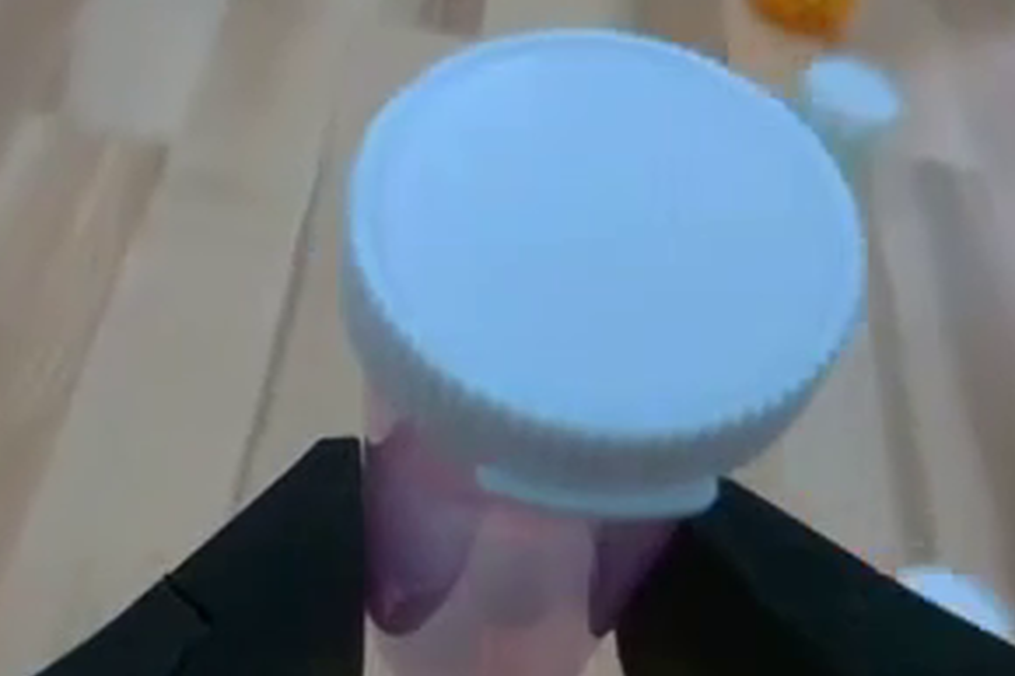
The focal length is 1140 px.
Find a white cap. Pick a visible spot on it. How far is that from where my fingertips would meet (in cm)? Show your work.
Where the fingertips would meet: at (480, 489), depth ≈ 11.0 cm
White cap: at (600, 274), depth ≈ 5.4 cm
Forward = object depth - fingertip depth = 5.4 - 11.0 = -5.6 cm
Right of the fingertips ≈ 0.1 cm
Down from the fingertips ≈ -2.0 cm
Straight-line distance = sqrt(forward^2 + right^2 + down^2) = sqrt((-5.6)^2 + 0.1^2 + (-2.0)^2) = 5.9 cm
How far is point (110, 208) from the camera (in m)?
0.32
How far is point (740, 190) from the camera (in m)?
0.06
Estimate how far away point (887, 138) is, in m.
0.39
